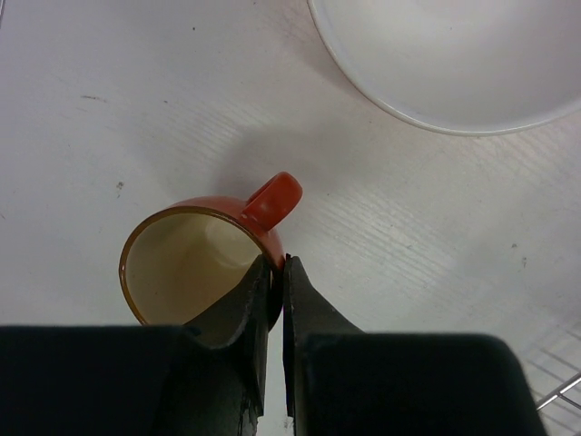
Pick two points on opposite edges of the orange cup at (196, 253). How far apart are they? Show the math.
Actual size ≈ 8.0 cm
Edge pixels: (123, 292), (298, 201)
Apparent size = √((298 - 123)² + (292 - 201)²) = 197 px
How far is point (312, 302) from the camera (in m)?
0.095
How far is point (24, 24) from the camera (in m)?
0.170
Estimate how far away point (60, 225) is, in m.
0.216
